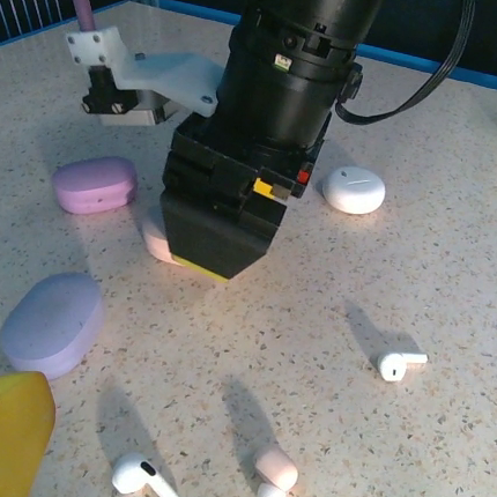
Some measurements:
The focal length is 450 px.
- Based on the image, is the pink charging case at (91, 185) less than 2 cm across?
- No
- From the pink charging case at (91, 185), which vertical direction in the image leads to the close purple charging case at (51, 329)? Say up or down.
- Down
- Keeping the camera still, which direction would the close purple charging case at (51, 329) have to move to be centred left-to-right in the image? Answer left or right.
- Right
- Horizontally speaking, does the pink charging case at (91, 185) need to move left or right to be in the middle of the image?
- Right
